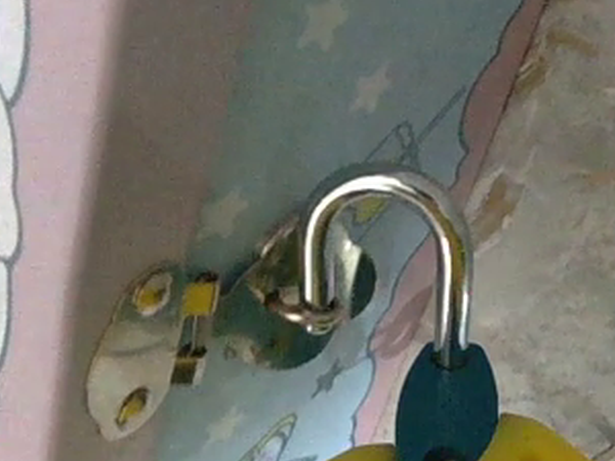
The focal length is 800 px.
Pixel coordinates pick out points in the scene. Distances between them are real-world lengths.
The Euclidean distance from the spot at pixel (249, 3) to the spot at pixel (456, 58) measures 0.041 metres.
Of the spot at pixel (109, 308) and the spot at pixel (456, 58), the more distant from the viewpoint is the spot at pixel (456, 58).
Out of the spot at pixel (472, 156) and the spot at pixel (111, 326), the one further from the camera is the spot at pixel (472, 156).
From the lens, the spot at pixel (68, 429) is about 0.083 metres away.
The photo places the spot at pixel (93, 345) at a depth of 0.079 metres.
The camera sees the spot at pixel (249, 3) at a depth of 0.069 metres.
